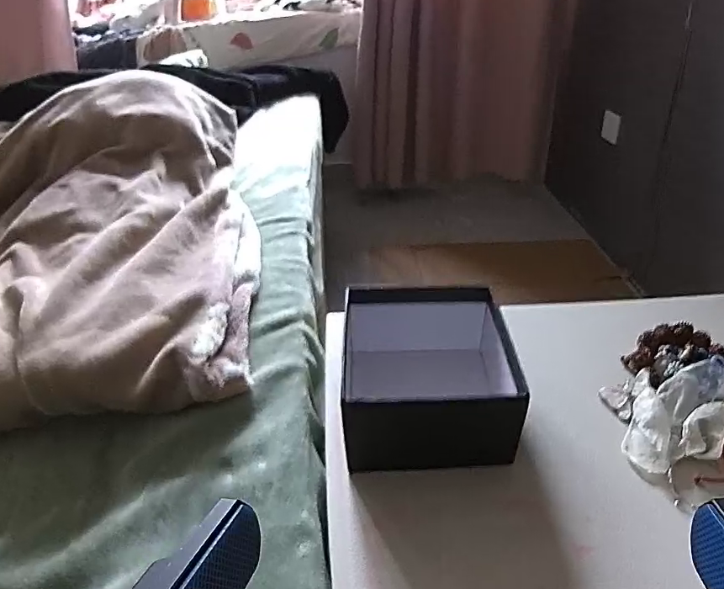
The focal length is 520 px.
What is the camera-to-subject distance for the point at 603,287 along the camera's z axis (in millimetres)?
1278

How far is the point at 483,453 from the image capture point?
0.961 ft

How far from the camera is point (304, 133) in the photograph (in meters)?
0.984

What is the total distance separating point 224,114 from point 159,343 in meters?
0.514

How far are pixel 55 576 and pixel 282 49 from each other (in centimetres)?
168.7

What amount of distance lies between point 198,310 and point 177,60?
4.041 feet

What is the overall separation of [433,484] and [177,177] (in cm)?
47.9

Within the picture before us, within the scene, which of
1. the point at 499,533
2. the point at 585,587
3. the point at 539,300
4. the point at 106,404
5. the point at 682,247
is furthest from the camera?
the point at 539,300

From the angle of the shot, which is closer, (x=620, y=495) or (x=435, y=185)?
(x=620, y=495)

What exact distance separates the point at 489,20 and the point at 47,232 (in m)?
1.479

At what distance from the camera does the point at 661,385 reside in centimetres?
32.1

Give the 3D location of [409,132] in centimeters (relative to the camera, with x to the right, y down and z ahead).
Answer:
(14.2, -53.8, 166.1)

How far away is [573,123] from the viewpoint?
156.2cm

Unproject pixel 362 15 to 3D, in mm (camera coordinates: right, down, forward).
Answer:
(-37, -846, 1418)

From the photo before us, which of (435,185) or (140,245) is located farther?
(435,185)

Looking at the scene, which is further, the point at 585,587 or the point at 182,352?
the point at 182,352

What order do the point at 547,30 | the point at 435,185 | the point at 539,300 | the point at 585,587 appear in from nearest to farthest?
the point at 585,587, the point at 539,300, the point at 547,30, the point at 435,185

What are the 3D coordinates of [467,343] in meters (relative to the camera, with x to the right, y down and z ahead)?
(0.080, 0.038, 0.389)

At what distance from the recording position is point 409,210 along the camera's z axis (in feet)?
5.583

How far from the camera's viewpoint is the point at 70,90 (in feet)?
1.979

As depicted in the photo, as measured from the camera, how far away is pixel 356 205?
5.713 feet

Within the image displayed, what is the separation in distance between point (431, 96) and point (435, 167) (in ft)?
0.862

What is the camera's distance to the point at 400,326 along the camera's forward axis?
0.382 m
